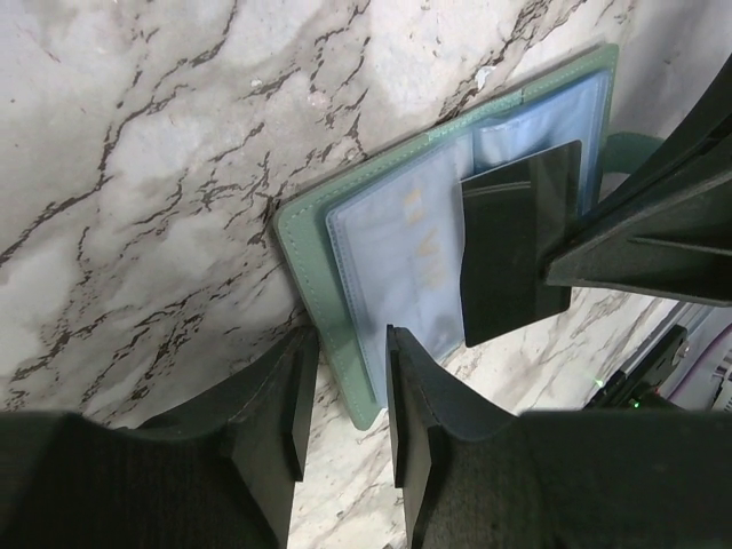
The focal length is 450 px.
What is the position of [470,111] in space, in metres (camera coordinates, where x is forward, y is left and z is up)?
(0.152, -0.034, 0.057)

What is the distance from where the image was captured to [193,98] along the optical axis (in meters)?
0.102

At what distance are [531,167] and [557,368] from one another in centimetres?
18.4

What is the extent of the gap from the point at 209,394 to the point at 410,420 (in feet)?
0.141

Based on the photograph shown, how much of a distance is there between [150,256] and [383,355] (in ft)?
0.299

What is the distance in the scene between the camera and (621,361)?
385 millimetres

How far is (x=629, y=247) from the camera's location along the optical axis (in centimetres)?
18.3

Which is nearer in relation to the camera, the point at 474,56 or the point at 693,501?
the point at 693,501

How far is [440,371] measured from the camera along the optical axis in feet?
0.338

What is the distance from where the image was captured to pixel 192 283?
0.121m

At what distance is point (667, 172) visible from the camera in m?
0.176

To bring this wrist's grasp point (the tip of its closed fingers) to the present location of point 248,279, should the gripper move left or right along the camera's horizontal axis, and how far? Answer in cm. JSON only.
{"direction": "left", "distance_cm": 2.9}

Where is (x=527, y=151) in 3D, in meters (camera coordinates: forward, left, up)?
(0.165, -0.058, 0.048)

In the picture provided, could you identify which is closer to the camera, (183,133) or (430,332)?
(183,133)

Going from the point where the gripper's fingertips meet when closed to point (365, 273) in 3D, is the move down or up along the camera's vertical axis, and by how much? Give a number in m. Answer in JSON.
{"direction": "up", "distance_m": 0.021}

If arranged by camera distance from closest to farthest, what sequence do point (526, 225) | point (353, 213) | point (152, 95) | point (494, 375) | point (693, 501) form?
point (693, 501)
point (152, 95)
point (353, 213)
point (526, 225)
point (494, 375)

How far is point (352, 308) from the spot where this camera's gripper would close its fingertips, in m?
0.010

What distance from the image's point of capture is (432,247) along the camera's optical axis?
0.529 feet

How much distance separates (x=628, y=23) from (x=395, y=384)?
18.1 cm

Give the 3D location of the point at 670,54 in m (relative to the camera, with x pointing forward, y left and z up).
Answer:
(0.217, -0.148, 0.111)

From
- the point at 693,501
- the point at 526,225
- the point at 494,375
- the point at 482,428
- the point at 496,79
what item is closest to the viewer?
the point at 693,501

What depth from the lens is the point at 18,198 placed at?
0.091m

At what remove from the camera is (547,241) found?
0.613ft

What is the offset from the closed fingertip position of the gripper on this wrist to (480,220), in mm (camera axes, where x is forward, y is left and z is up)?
(20, -49, 41)

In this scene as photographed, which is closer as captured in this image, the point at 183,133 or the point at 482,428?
the point at 482,428

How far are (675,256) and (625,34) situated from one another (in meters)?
0.097

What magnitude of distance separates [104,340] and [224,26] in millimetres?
81
